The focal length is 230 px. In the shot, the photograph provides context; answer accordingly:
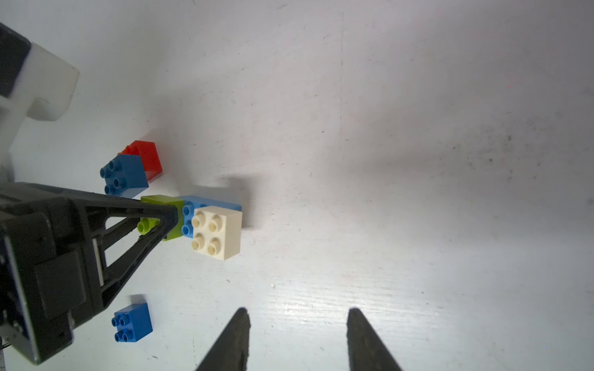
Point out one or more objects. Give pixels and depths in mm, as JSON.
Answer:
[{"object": "white table", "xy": [426, 163], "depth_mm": 148}]

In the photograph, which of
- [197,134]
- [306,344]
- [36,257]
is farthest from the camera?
[197,134]

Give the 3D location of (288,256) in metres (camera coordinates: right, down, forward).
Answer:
(-0.007, 0.054, 0.187)

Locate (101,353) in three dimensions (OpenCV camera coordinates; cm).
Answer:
(-26.2, 21.0, 29.8)

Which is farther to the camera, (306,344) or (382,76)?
(306,344)

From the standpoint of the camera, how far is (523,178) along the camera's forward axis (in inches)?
5.15

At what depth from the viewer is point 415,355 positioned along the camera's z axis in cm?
15.6

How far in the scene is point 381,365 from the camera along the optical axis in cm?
6.5

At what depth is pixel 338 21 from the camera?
164mm

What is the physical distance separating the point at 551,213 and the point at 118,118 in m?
0.376

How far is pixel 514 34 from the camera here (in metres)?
0.130

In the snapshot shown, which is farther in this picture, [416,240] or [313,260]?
[313,260]

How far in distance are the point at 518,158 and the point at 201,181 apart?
0.754ft

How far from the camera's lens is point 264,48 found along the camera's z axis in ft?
0.610

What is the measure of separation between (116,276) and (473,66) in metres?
0.250

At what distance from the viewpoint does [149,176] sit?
9.26 inches

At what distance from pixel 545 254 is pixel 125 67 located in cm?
38.1

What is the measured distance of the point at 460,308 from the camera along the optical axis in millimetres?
145
